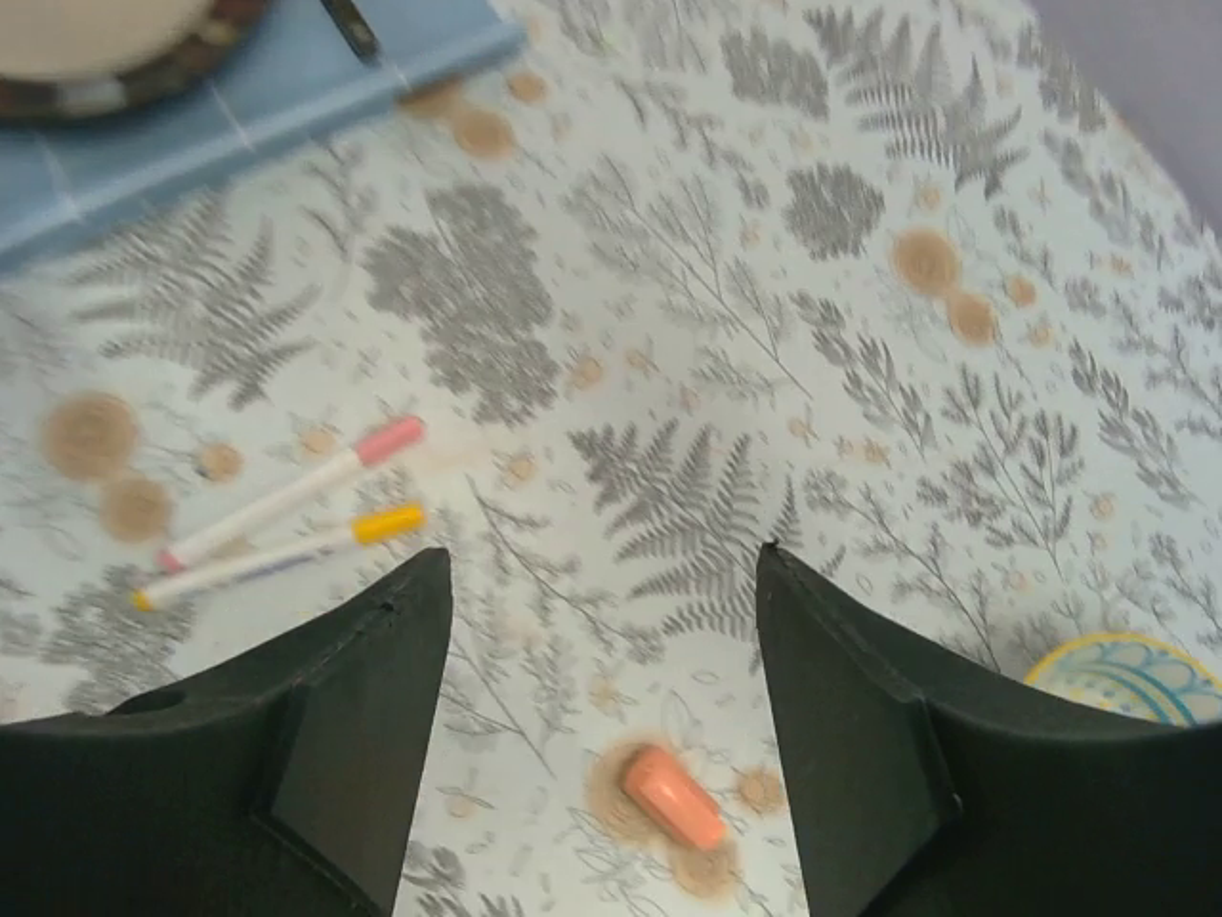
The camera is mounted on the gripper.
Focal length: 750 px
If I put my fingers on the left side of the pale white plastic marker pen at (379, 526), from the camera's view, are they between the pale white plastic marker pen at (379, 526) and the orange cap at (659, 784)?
no
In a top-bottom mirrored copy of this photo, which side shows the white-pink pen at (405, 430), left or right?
left
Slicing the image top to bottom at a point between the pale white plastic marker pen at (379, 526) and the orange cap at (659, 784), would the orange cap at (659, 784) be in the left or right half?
right
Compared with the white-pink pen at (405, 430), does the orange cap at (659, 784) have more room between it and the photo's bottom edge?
no
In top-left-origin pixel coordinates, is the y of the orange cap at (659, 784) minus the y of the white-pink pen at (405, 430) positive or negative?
positive
